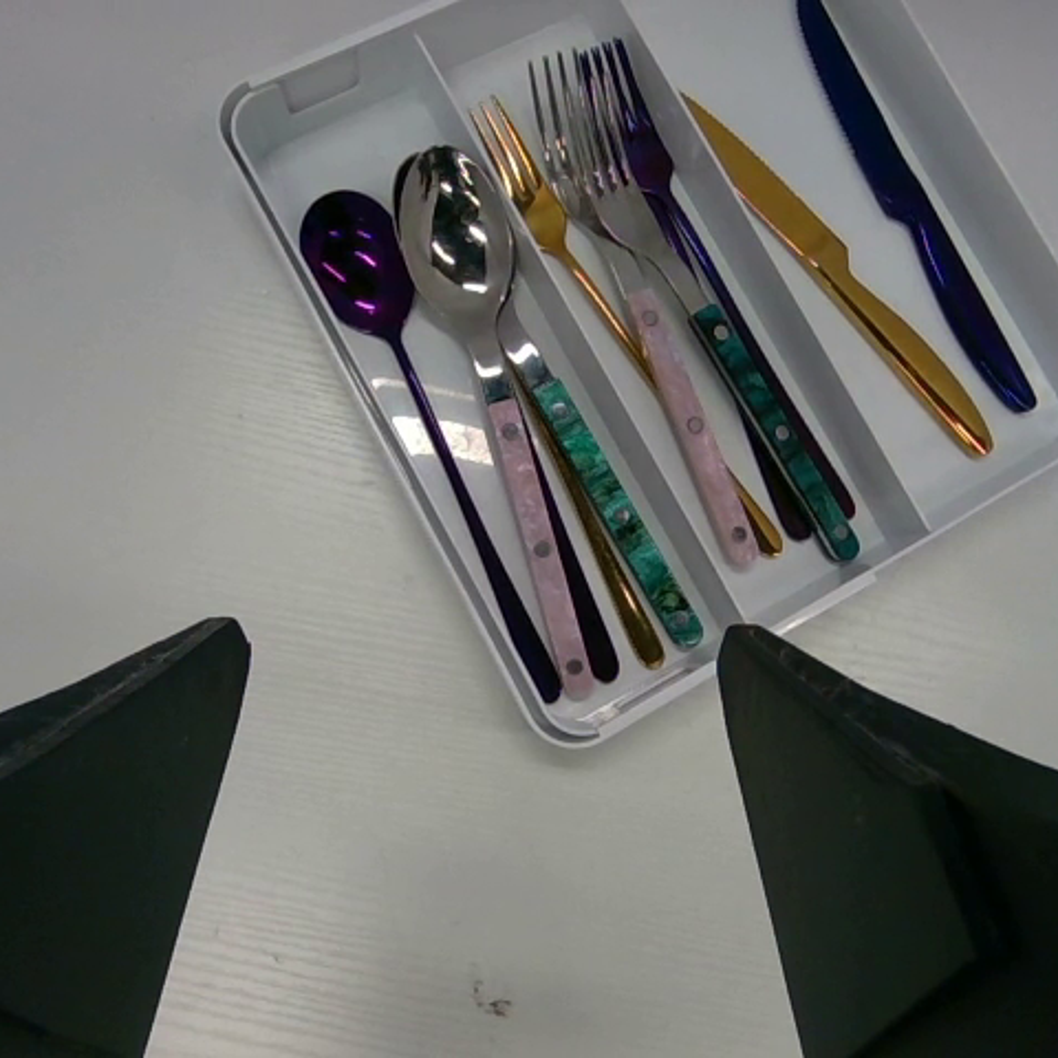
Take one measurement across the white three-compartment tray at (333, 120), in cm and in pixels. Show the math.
Physical size ~ 27.0 cm
Edges: (380, 436), (964, 111)
Size in the image = sqrt((964 - 380)**2 + (436 - 111)**2) = 668 px
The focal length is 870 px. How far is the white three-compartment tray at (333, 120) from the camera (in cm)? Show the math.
Distance = focal length * physical size / size in the image = 870 * 27.0 / 668 = 35.2 cm
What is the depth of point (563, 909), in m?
0.324
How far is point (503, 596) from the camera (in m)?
0.328
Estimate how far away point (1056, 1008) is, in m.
0.062
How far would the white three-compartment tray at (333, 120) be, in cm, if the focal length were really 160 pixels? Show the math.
Distance = focal length * physical size / size in the image = 160 * 27.0 / 668 = 6.5 cm
